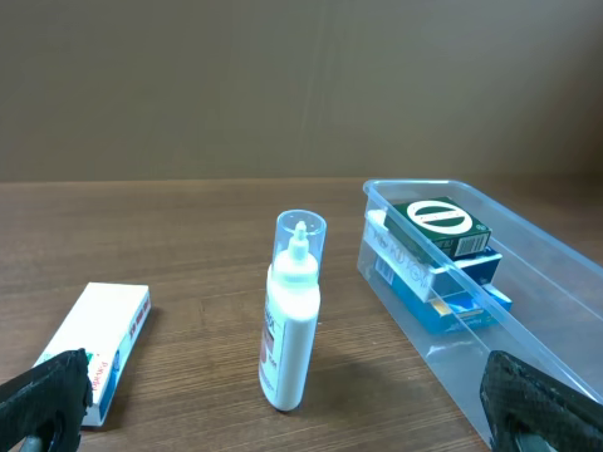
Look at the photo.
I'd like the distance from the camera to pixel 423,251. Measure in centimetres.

It's roughly 33.6 centimetres from the lens.

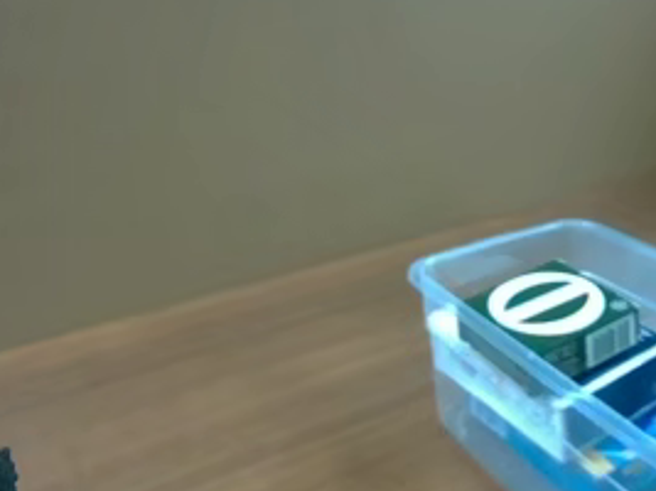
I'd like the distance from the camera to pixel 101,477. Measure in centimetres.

It's roughly 47.1 centimetres from the lens.

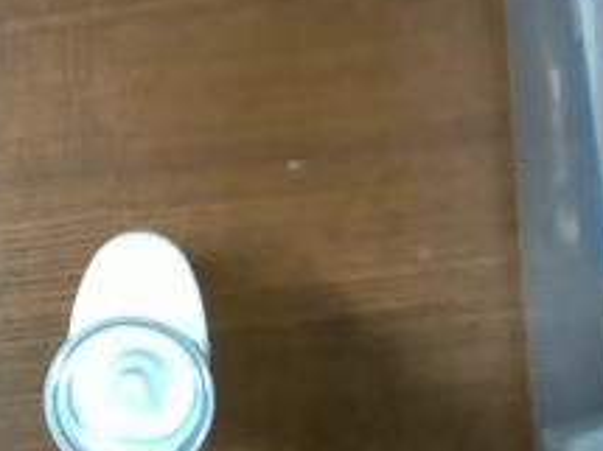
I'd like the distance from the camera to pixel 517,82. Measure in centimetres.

It's roughly 31.6 centimetres from the lens.

